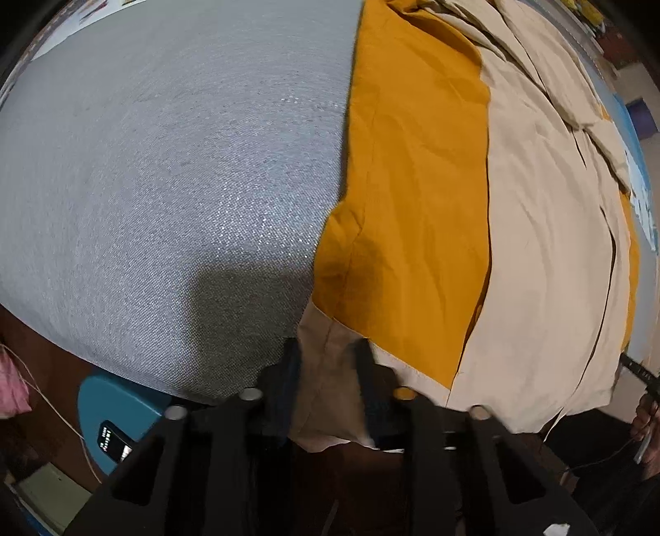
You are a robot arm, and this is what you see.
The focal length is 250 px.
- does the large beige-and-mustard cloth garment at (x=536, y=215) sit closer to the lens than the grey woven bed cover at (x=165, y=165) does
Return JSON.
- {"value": false}
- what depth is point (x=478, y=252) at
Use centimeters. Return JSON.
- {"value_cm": 13.7}
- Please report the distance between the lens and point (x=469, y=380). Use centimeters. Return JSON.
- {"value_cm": 14.1}
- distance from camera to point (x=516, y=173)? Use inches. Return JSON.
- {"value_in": 5.6}
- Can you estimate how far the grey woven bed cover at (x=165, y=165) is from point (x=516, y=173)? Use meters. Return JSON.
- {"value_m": 0.241}
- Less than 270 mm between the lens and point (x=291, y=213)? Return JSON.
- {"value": true}
